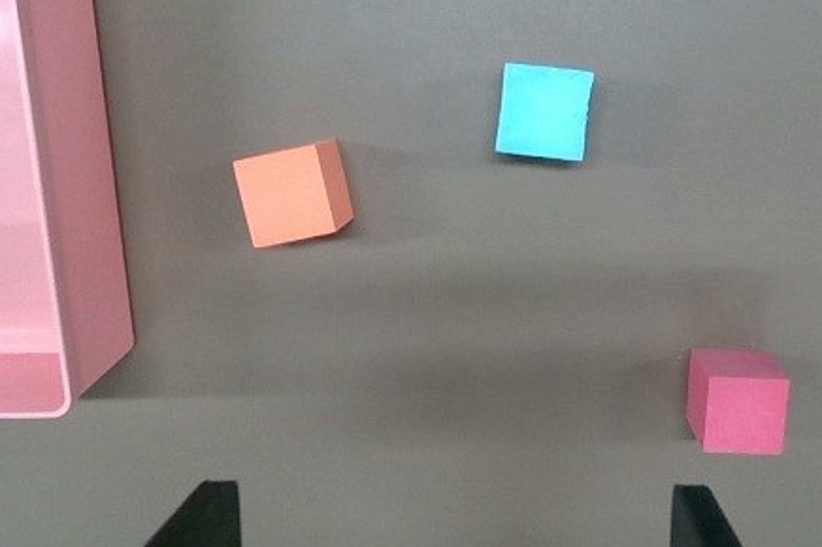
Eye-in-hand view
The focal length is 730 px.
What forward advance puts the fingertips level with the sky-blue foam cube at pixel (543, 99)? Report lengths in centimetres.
34 cm.
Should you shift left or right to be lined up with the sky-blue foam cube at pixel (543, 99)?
Right.
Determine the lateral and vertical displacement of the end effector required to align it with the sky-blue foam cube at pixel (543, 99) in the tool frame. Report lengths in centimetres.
4 cm to the right, then 12 cm up.
